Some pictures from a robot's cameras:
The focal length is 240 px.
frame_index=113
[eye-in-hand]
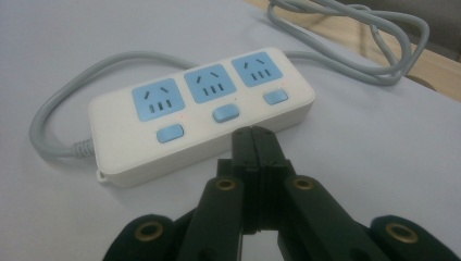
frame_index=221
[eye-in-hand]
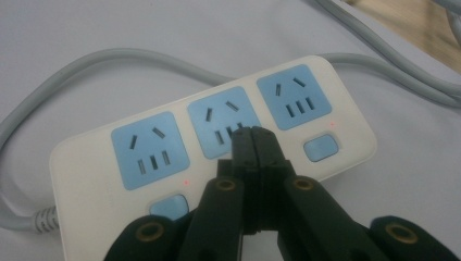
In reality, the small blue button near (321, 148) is 0.012m wide.
